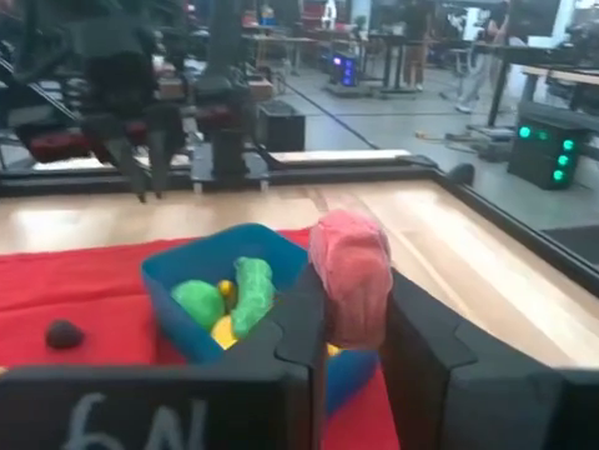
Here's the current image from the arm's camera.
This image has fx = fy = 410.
Find the distance between the spot at pixel 340,271 and the camera.
(1) 0.26 m (2) 0.44 m (3) 0.15 m (4) 0.09 m
=> (4) 0.09 m
What is the depth value of the spot at pixel 157,420?
(1) 0.02 m (2) 0.03 m
=> (2) 0.03 m
Is the spot at pixel 473,140 further back in the scene than the spot at pixel 544,196?
(1) Yes (2) No
=> (1) Yes
What's the z-distance of the spot at pixel 575,19 from the camera?
(1) 7.52 m (2) 5.14 m (3) 3.51 m (4) 11.01 m
=> (3) 3.51 m
